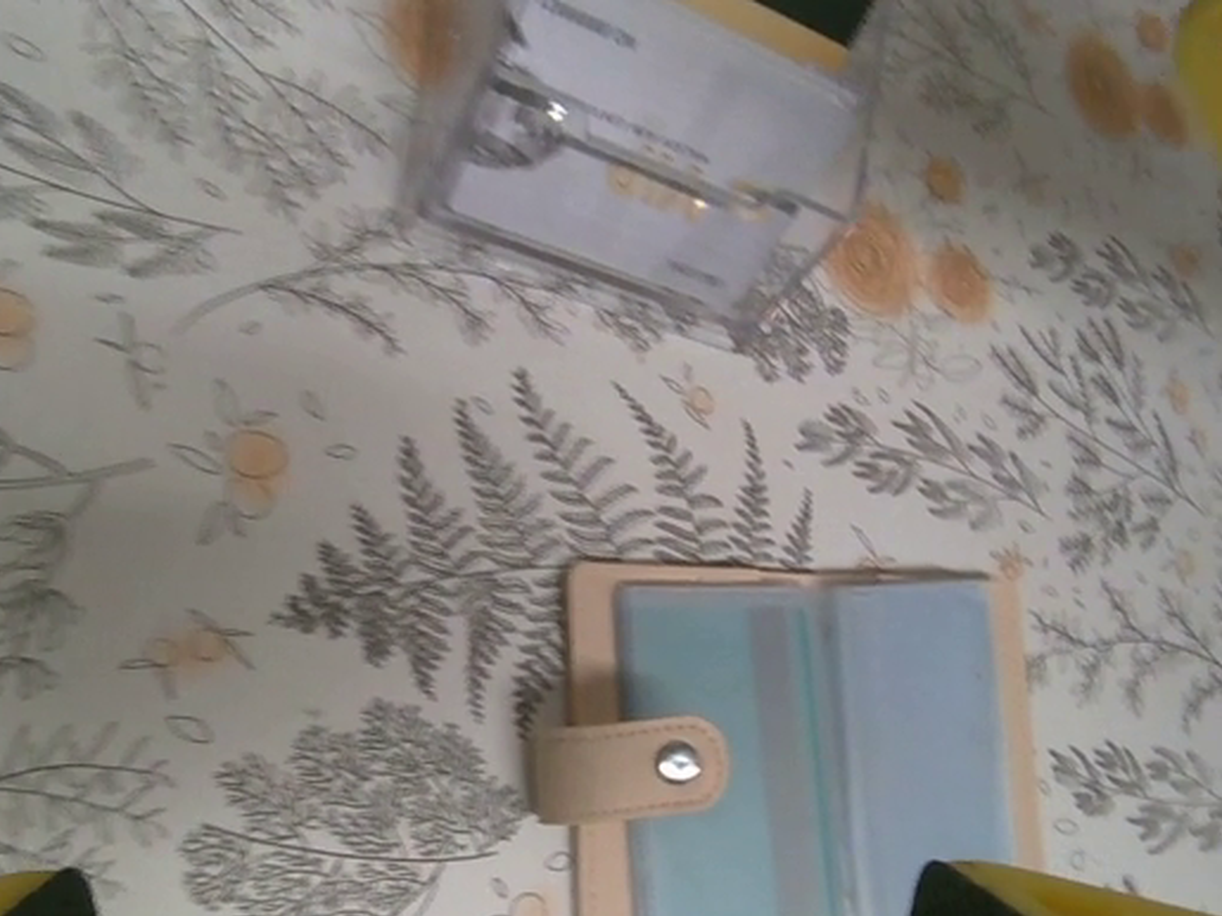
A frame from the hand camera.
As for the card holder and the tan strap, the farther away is the card holder.
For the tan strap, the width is 2.1 centimetres.
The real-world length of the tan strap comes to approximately 4.4 centimetres.
